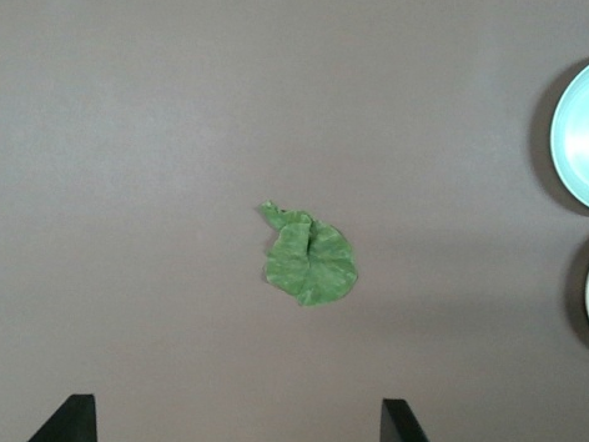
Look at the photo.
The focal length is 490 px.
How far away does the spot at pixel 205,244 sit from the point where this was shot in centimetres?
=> 61.0cm.
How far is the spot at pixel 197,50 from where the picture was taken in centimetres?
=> 59.4cm.
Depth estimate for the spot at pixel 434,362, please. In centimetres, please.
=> 62.9cm.
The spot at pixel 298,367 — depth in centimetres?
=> 62.4cm.
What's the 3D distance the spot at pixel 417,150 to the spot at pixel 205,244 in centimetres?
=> 28.9cm.
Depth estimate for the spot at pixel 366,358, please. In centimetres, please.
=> 62.6cm.
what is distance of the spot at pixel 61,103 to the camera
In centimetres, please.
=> 59.3cm.
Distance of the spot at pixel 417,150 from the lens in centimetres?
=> 61.0cm.
